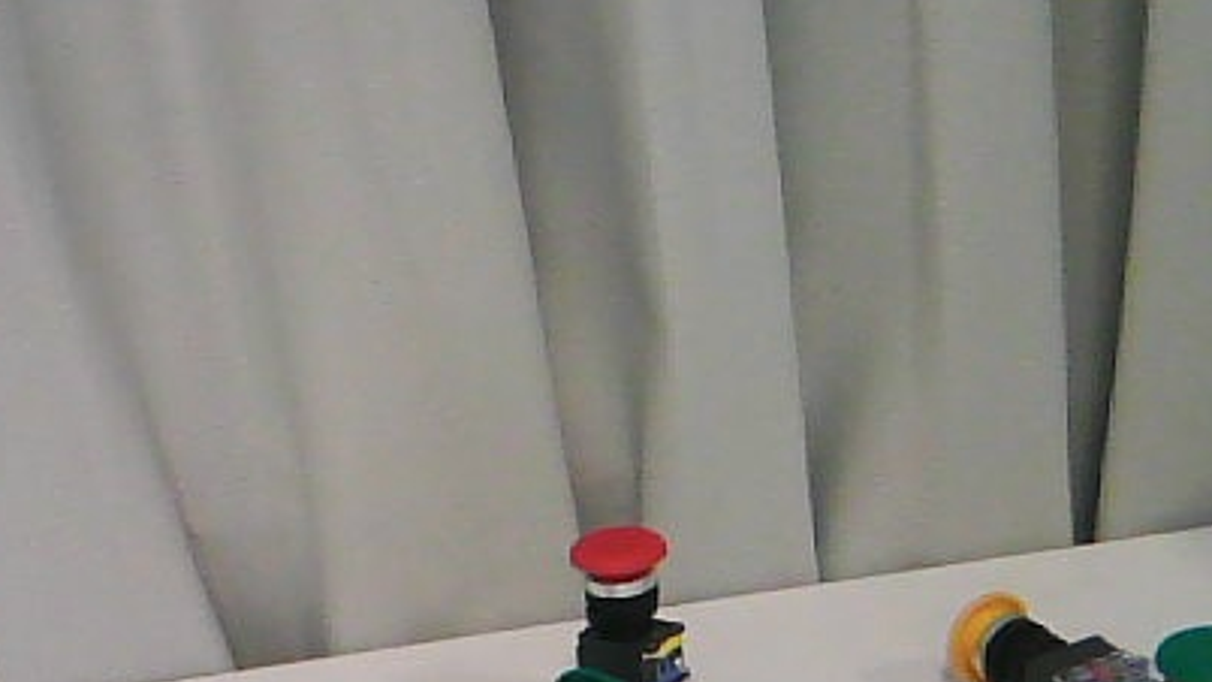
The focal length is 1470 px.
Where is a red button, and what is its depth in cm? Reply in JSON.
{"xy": [619, 556], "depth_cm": 56.0}
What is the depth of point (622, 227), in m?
0.619
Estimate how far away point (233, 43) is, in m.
0.590
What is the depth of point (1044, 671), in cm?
52.3
